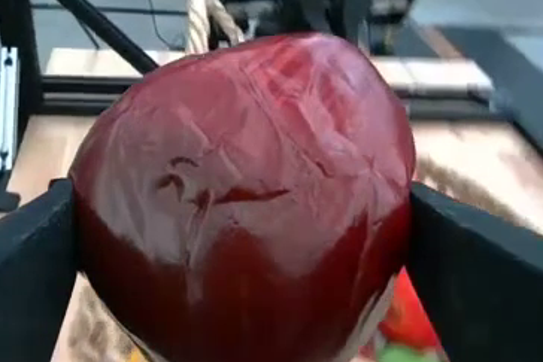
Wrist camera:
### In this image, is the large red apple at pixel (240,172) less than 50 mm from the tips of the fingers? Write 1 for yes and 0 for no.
1

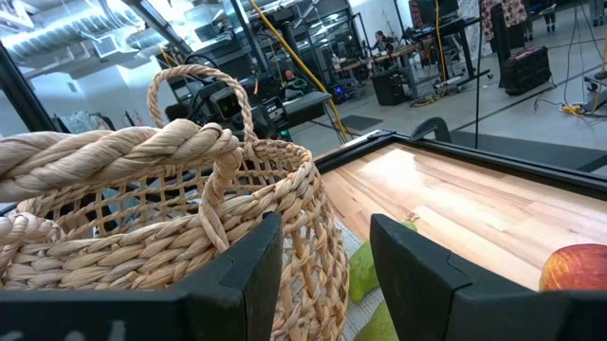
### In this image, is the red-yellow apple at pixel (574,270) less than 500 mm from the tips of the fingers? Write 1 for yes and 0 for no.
1

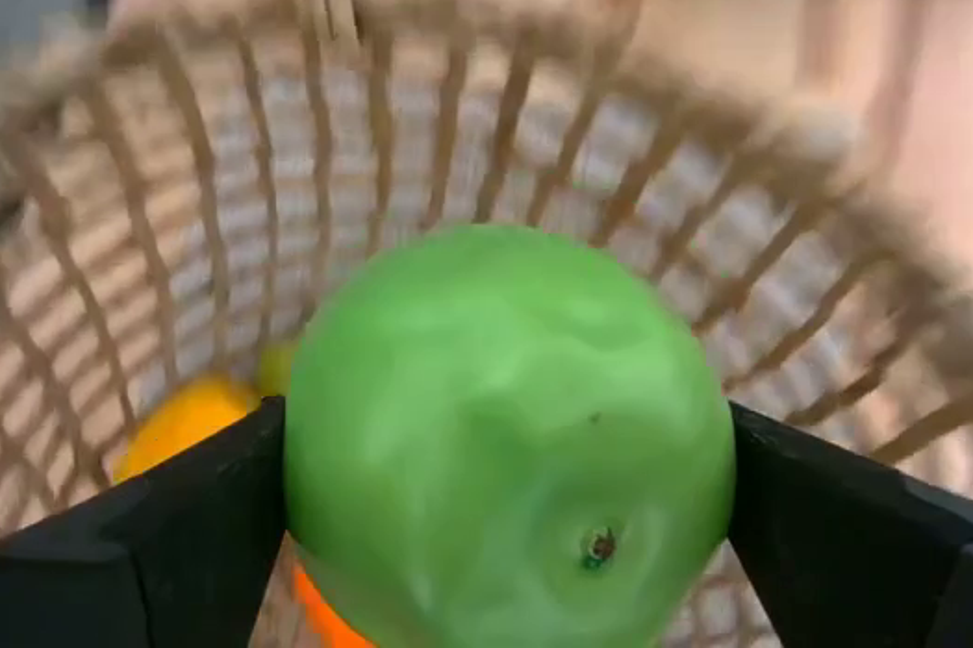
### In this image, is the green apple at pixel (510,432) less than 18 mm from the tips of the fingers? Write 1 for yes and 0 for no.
0

